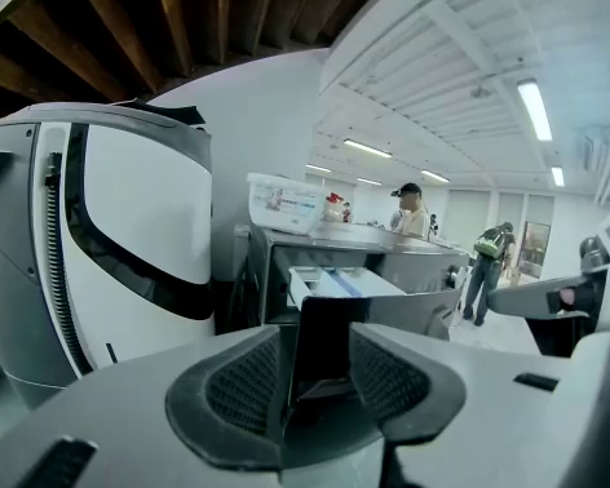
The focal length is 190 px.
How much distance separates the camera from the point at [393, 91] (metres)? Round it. Its depth is about 2.01m.
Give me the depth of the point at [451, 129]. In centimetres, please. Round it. Roughly 252cm from the viewpoint.
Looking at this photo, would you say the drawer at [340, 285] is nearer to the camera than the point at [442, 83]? Yes.
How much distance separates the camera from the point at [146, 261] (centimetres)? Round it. About 33cm.
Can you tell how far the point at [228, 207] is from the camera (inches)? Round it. I'd say 61in.
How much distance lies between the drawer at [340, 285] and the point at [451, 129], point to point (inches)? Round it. Roughly 153in.
